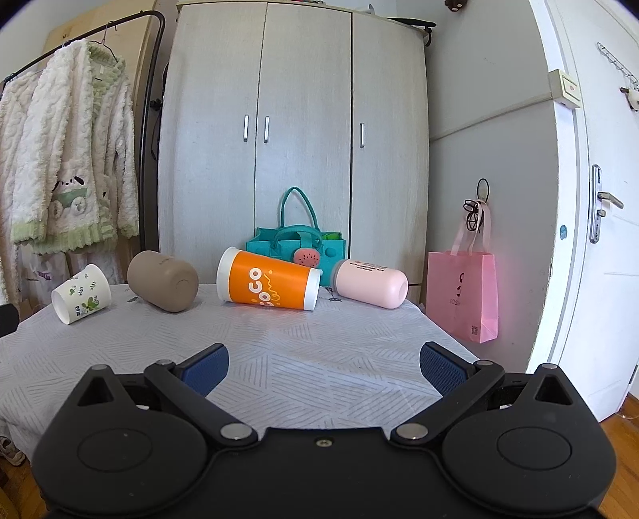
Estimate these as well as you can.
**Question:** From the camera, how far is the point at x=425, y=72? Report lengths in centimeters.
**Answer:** 102.2 centimeters.

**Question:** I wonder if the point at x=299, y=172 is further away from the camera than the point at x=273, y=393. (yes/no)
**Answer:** Yes.

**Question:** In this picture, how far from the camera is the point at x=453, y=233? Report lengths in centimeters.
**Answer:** 103.9 centimeters.

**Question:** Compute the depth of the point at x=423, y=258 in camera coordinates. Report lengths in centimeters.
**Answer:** 122.3 centimeters.

